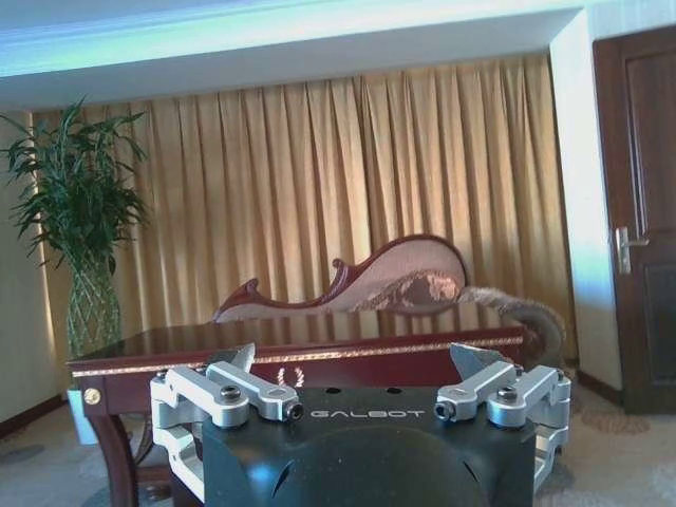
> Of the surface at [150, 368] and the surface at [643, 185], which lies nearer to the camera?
The surface at [150, 368] is closer.
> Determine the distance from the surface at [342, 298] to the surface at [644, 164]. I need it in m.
Just about 1.82 m.
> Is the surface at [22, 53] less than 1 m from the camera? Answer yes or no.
No.
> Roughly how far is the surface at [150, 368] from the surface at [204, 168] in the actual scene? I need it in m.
Approximately 2.45 m.
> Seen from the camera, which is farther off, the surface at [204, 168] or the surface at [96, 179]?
Farther: the surface at [204, 168]
